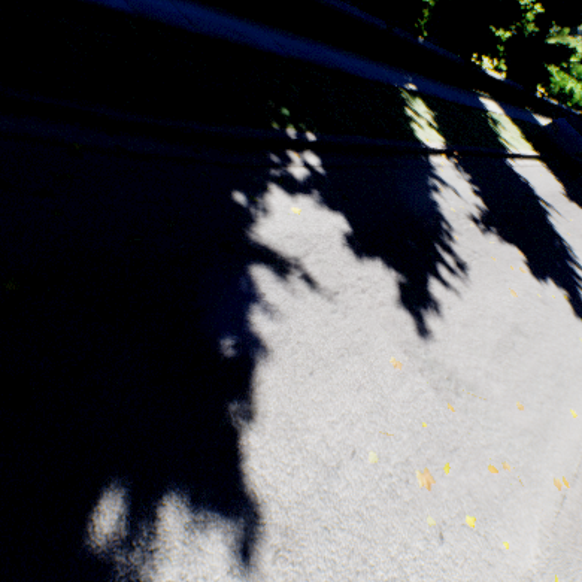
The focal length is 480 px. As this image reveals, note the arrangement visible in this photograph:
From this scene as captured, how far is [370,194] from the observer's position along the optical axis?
578 centimetres

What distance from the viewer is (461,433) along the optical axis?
3.72 m

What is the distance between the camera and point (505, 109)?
625 inches

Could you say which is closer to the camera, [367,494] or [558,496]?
[367,494]

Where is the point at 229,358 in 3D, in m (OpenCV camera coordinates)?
(-0.37, 0.40, 3.13)

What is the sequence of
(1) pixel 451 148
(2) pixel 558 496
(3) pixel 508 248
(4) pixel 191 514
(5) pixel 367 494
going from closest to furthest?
(4) pixel 191 514, (5) pixel 367 494, (2) pixel 558 496, (3) pixel 508 248, (1) pixel 451 148

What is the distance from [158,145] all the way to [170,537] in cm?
309

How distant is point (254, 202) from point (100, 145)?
1.32 m

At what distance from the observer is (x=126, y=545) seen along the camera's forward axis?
2.25 m

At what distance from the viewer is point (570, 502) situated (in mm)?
3803

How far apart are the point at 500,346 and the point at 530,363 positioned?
42 centimetres

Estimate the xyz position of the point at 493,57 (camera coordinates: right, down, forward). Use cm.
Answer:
(639, -740, 1372)

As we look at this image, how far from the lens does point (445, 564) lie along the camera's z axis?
2904 mm

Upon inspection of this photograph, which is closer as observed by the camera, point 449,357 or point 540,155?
point 449,357

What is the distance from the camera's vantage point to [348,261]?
14.9ft

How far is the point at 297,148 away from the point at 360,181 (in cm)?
90

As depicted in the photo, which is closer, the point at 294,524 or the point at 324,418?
the point at 294,524

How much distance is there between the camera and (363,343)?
3.85 metres

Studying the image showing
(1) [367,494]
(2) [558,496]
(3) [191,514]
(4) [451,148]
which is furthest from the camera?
(4) [451,148]

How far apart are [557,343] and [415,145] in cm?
391

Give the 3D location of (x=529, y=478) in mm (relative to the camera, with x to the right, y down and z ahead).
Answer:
(1901, 1472, 3749)

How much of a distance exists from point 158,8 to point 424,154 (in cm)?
463

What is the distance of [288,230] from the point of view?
4.40m
